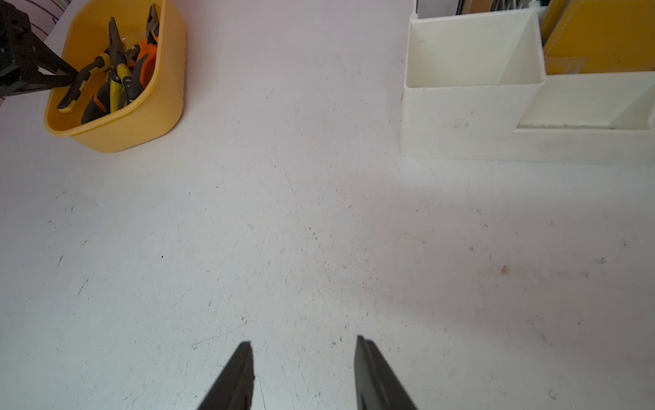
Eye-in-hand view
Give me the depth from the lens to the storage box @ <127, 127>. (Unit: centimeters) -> That's 32.2 centimeters.
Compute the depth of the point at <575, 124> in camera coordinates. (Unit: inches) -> The depth is 9.8 inches.
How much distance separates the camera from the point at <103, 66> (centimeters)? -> Its depth is about 38.1 centimeters.
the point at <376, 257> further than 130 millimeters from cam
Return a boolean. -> true
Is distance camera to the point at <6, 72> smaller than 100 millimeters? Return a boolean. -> false
